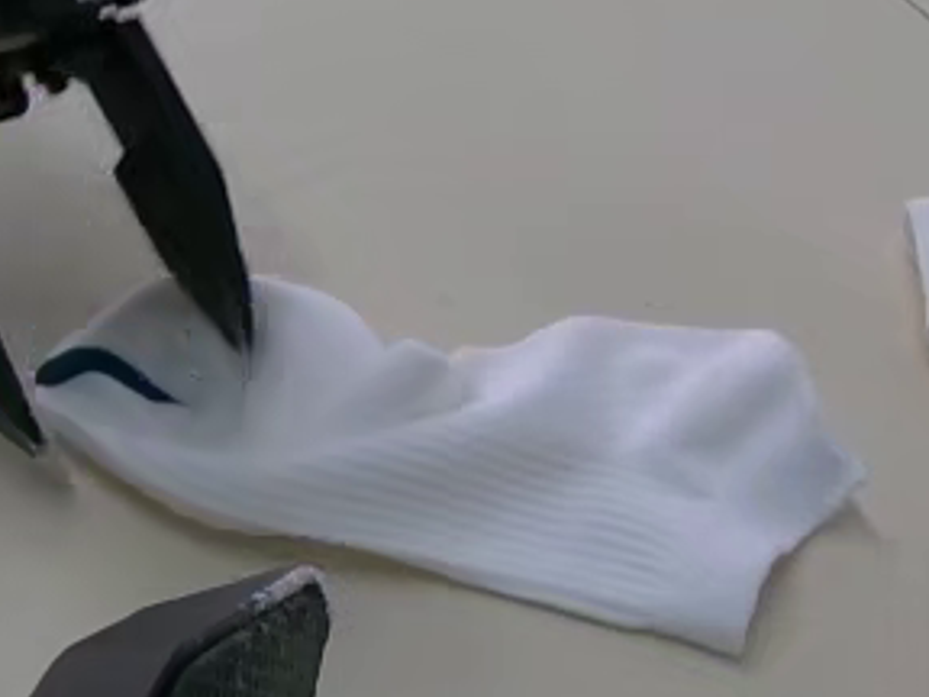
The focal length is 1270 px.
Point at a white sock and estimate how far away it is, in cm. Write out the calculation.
Location: (608, 469)
Endpoints: (88, 326), (829, 513)
Span in the image = √((829 − 88)² + (513 − 326)²) = 764 px
Real span ≈ 17.8 cm
Depth = focal length × real span / span in the image = 1270 × 17.8 / 764 = 29.6 cm
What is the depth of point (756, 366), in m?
0.32
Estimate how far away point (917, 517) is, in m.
0.29
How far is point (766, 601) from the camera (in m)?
0.27
